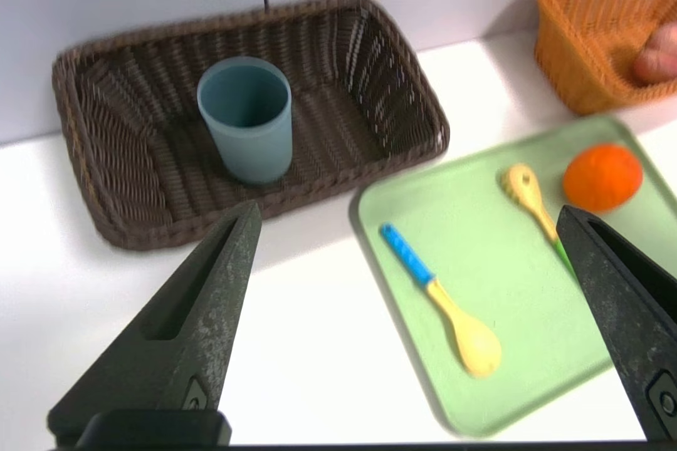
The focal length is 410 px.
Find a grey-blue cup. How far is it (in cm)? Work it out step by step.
Pixel: (243, 86)
Endpoints: (243, 56), (245, 182)
Size in pixels = sqrt((245 - 243)^2 + (182 - 56)^2) = 126 px
Actual size: about 11.4 cm
Distance from the camera = focal length * actual size / size in pixels = 410 * 11.4 / 126 = 37.1 cm
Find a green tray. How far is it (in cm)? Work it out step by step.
Pixel: (474, 235)
Endpoints: (477, 154), (599, 372)
Size in pixels = sqrt((599 - 477)^2 + (372 - 154)^2) = 250 px
Actual size: about 26.8 cm
Distance from the camera = focal length * actual size / size in pixels = 410 * 26.8 / 250 = 44.0 cm
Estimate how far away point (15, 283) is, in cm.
36.0
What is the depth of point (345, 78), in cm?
47.1
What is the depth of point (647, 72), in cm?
53.0
